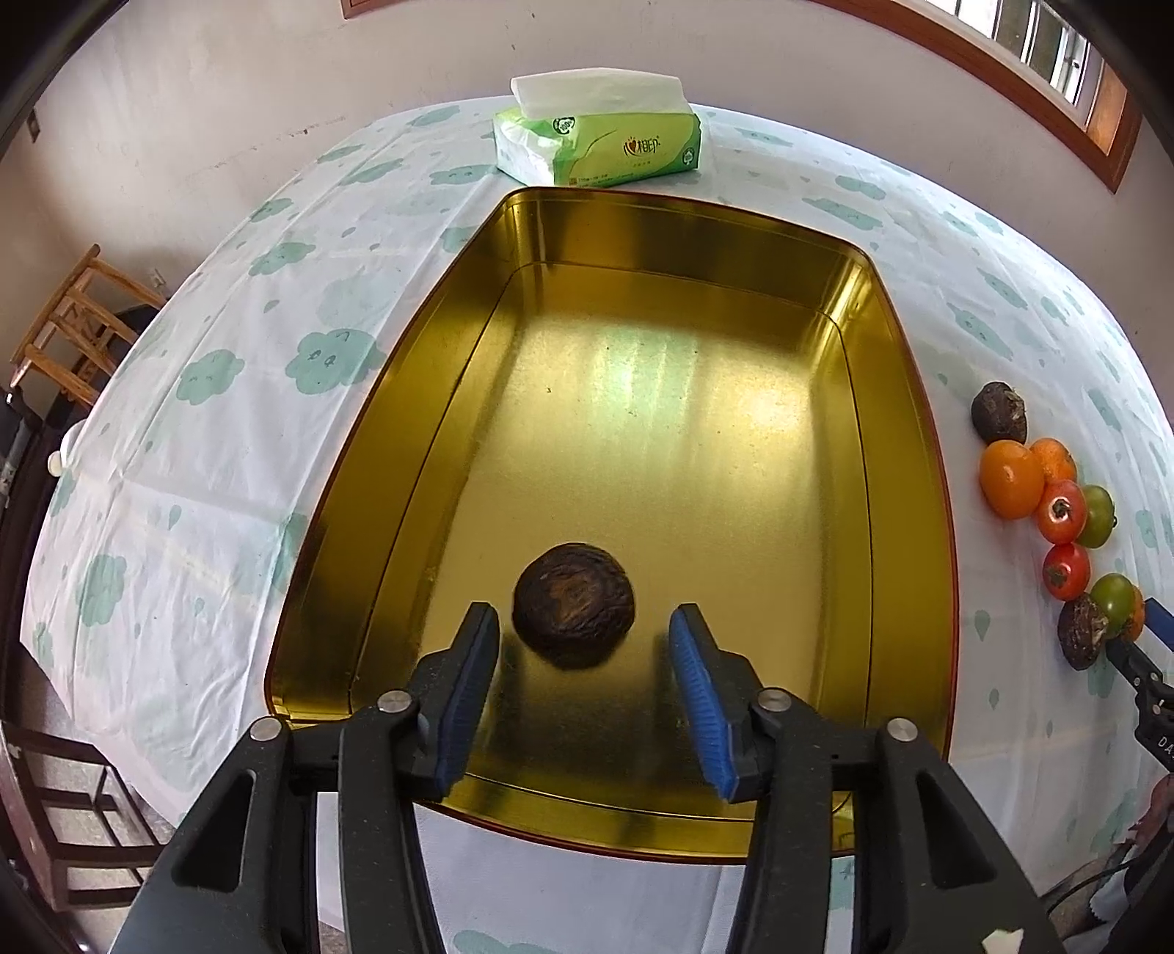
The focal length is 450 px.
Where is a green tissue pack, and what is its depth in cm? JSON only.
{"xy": [599, 143], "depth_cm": 23.2}
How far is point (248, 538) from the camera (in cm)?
15.6
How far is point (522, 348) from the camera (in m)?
0.194
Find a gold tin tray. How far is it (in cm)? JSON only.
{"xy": [892, 410], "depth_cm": 14.4}
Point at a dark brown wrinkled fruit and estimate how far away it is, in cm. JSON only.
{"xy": [574, 606], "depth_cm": 12.2}
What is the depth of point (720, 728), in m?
0.072
